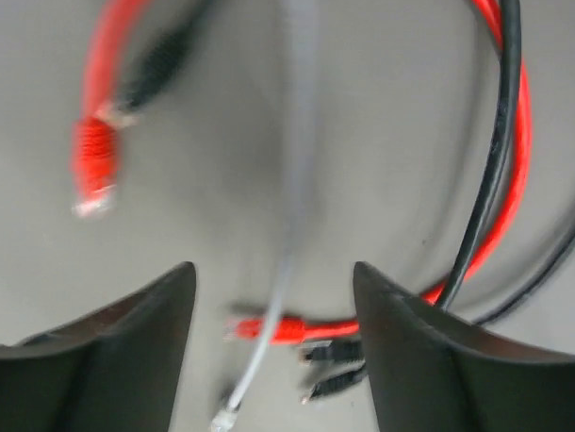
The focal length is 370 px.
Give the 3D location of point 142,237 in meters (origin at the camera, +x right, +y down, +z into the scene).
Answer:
(-0.070, 0.010, 0.177)

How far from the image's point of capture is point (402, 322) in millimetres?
90

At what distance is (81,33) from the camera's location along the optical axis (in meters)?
0.137

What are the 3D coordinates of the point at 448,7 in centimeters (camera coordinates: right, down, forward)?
(5.8, -7.6, 13.4)

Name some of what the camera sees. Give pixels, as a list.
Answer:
- grey cable (297,178)
- clear plug (224,423)

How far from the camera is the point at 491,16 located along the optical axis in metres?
0.131

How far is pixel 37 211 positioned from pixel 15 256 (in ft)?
0.103

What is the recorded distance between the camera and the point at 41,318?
200 millimetres

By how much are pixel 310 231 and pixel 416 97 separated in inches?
2.89

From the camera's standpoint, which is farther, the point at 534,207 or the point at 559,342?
the point at 559,342

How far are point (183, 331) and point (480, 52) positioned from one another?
5.92 inches

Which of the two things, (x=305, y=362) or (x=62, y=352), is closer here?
(x=62, y=352)

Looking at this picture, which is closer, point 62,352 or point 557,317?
point 62,352

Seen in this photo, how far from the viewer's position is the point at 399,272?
0.185m

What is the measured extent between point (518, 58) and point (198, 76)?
120 mm

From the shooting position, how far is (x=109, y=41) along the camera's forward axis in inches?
5.28

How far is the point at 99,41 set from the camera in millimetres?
133

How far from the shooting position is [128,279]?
18.8cm
